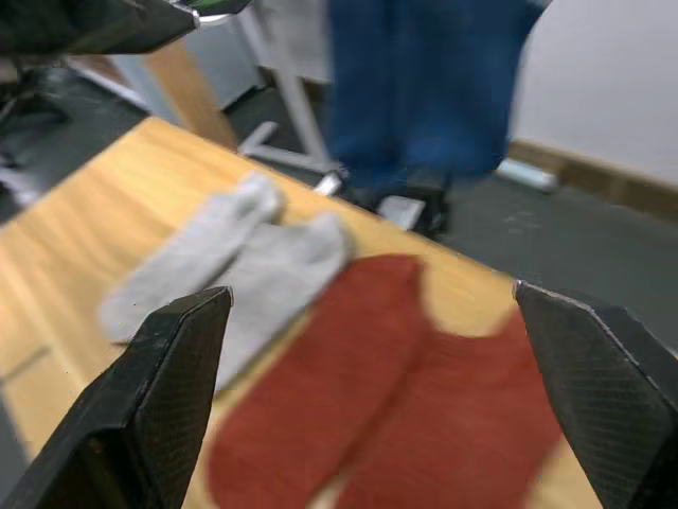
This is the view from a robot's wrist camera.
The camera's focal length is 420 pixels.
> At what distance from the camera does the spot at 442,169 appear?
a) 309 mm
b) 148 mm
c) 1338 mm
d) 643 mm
a
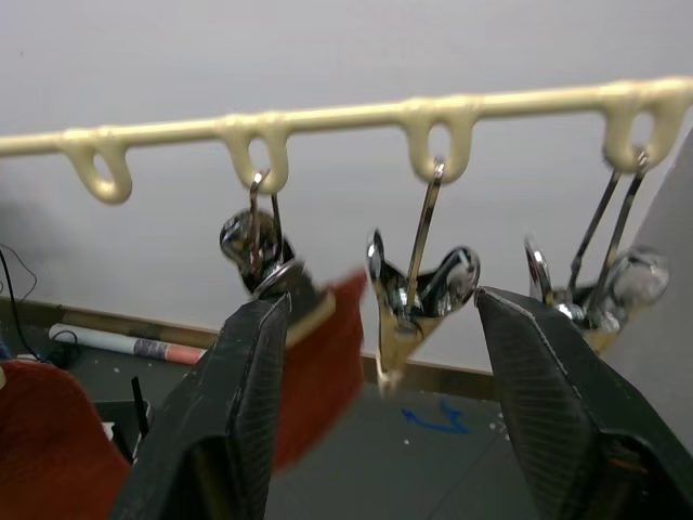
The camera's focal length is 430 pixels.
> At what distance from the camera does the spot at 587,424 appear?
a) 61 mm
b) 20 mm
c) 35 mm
a
